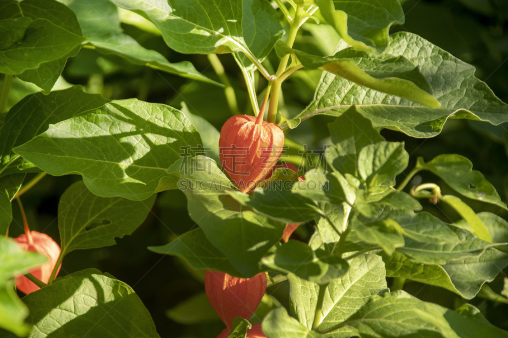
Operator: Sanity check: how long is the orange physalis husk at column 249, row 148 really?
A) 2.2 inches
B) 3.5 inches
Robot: A
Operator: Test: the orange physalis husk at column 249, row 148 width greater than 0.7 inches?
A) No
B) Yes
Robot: B
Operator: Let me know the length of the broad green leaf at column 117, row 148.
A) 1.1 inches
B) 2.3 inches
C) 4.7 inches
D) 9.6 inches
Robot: C
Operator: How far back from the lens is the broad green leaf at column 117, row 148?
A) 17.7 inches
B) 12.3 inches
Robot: A
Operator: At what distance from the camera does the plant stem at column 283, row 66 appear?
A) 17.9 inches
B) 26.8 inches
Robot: A
